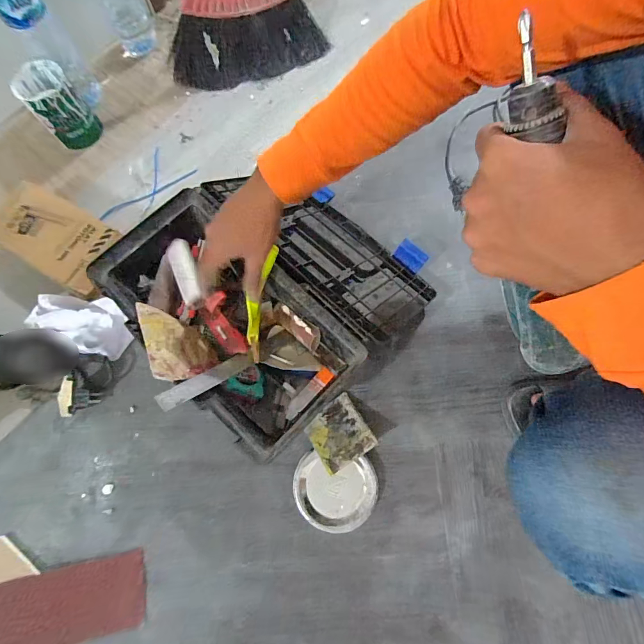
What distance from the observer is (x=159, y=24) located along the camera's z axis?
2.885 ft

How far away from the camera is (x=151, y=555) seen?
545 millimetres

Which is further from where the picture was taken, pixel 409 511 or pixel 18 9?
pixel 18 9

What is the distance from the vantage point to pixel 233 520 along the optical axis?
1.836ft

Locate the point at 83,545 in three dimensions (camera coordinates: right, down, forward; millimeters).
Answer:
(-363, 340, 552)

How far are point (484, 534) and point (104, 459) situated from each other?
605 mm

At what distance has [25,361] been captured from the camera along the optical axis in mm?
579

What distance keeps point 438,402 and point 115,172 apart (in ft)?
2.596

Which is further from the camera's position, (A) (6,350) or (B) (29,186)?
(B) (29,186)

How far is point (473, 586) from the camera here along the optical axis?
521 millimetres

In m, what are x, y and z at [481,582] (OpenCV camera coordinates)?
(0.230, 0.375, 0.520)

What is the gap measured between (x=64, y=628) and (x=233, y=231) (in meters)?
0.607

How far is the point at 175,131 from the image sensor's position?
79.0 cm

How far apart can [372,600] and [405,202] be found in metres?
0.673

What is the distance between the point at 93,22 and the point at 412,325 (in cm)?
110.5

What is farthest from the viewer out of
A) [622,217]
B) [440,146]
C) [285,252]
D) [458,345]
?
[440,146]

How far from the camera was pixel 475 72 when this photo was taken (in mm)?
325

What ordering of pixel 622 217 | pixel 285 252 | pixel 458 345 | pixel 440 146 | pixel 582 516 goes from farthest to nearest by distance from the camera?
pixel 440 146, pixel 458 345, pixel 285 252, pixel 582 516, pixel 622 217

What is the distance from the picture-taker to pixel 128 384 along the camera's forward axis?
621mm

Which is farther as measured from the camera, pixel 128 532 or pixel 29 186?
pixel 29 186

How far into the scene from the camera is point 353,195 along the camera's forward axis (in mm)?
706

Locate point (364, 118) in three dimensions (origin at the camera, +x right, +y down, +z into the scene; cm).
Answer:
(4.2, -20.0, 35.7)

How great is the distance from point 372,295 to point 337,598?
45.0 centimetres
